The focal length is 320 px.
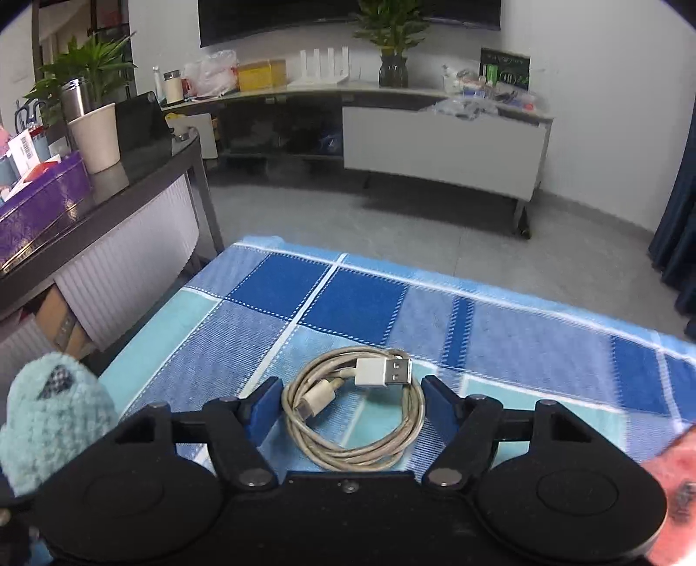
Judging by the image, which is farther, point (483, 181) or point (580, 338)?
point (483, 181)

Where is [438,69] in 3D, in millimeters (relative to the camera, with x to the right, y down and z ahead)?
(313, -838, 898)

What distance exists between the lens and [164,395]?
154mm

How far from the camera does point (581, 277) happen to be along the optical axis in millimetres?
807

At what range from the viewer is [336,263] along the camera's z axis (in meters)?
0.241

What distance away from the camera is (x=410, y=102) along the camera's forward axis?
0.807 metres

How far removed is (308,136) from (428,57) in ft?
1.763

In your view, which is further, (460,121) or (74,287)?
(460,121)

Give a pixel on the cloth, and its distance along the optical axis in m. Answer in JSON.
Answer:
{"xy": [348, 305], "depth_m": 0.208}

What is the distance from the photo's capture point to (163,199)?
1.324ft

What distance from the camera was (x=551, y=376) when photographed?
0.159 m

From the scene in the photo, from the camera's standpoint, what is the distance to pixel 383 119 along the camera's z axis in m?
0.787

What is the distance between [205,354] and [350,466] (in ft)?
0.367

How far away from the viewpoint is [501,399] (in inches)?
5.99

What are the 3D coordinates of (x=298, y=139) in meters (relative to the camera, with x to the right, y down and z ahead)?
(-0.190, -0.607, 1.069)

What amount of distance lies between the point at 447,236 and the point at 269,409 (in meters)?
0.934

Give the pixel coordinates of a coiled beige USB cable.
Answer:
[348,453]

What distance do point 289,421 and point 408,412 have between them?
0.049 meters

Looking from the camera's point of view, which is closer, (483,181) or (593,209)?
(483,181)
